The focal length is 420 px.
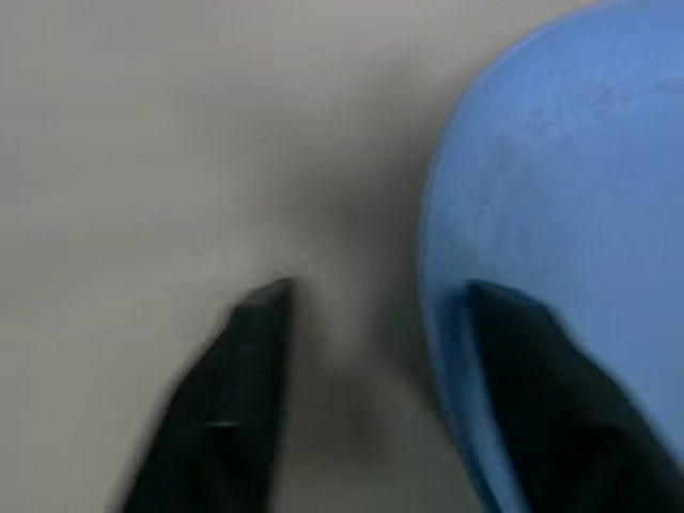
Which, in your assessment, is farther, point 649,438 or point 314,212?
point 314,212

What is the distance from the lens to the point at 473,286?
0.301ft

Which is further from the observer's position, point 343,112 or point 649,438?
point 343,112

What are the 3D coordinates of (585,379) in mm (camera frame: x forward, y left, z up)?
(67, -39, -20)

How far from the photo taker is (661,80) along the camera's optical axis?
5.21 inches

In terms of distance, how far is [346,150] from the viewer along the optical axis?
0.390ft

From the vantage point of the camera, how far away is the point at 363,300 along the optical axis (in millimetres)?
107

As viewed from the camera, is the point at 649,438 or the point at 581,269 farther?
the point at 581,269

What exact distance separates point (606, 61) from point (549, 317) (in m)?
0.099

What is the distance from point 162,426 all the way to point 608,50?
157mm

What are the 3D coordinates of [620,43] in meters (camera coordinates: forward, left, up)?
(0.130, -0.087, 0.067)

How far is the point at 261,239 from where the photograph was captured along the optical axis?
0.111m

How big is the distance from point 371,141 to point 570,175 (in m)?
0.060

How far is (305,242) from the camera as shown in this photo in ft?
0.367

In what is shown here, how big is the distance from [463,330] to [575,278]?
4.2 cm

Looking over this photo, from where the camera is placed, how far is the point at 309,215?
4.51 inches

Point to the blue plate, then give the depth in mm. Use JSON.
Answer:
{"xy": [565, 203], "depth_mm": 121}

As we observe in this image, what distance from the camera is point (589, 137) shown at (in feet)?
0.417
